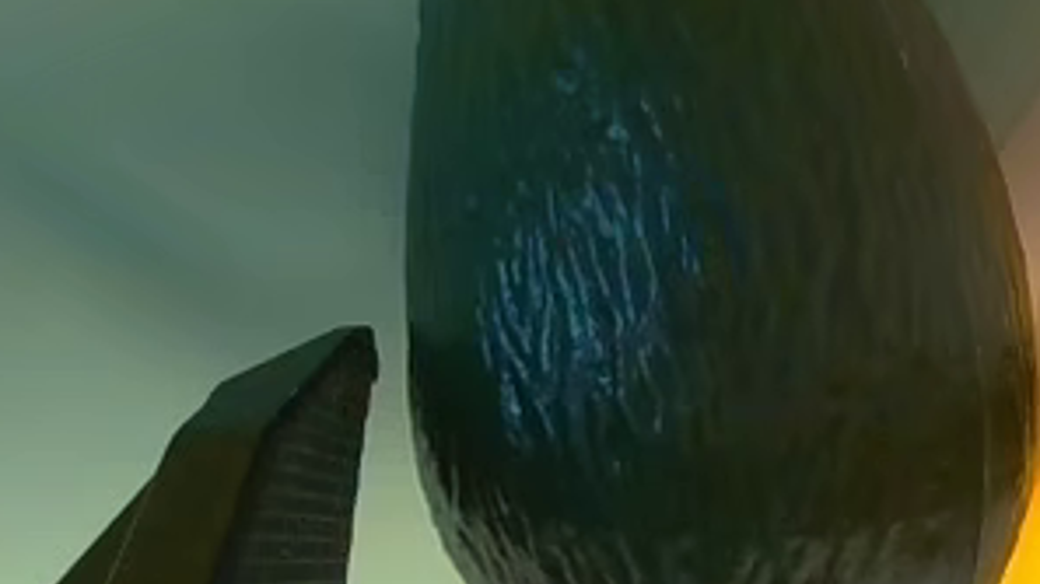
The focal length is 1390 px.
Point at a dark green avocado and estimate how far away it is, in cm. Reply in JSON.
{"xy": [719, 274], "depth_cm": 9.8}
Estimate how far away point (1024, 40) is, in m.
0.16
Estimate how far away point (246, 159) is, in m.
0.15
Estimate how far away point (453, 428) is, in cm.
11.3
